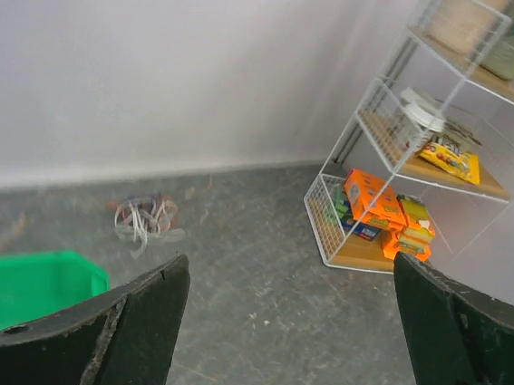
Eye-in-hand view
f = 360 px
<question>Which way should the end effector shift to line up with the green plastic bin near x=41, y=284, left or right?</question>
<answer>Left.</answer>
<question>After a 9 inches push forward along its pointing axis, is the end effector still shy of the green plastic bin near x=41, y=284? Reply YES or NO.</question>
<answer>NO.</answer>
